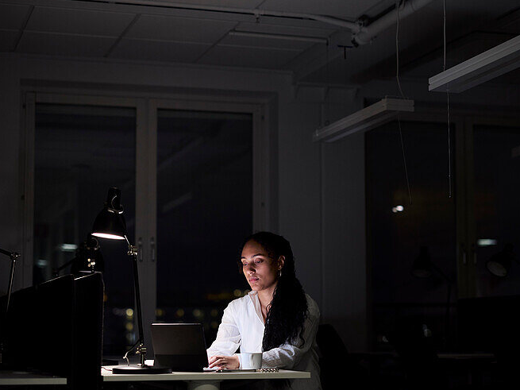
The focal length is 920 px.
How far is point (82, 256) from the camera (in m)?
5.570
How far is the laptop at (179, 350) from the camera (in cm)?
381.2
